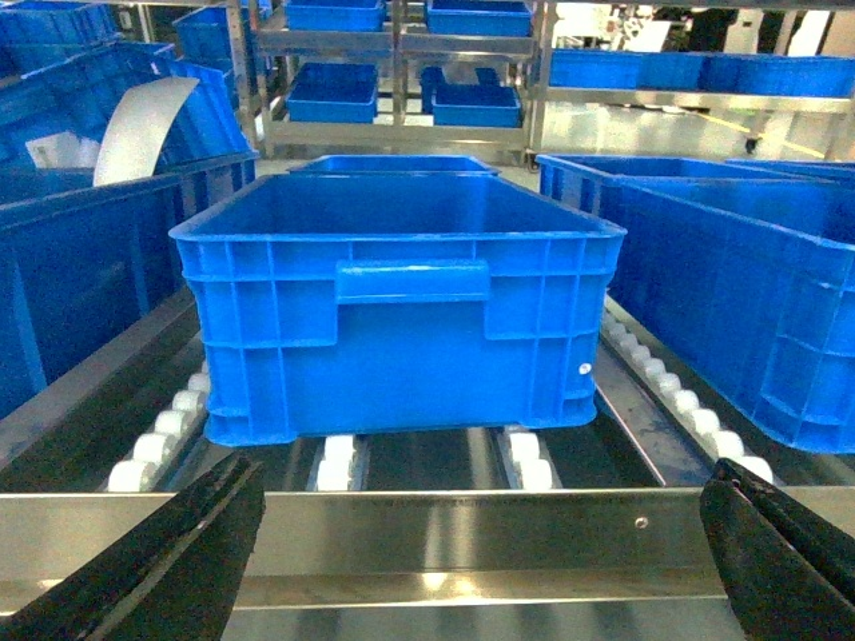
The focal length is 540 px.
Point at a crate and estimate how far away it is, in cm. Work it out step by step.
Location: (402, 307)
Edges: (199, 306), (606, 283)
Apparent size = √((606 − 199)² + (306 − 283)²) = 408 px
True size ≈ 28.9 cm
Depth = focal length × true size ÷ apparent size = 540 × 28.9 ÷ 408 = 38.2 cm
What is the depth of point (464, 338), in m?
0.397
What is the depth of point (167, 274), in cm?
70.7
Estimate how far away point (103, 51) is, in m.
0.733
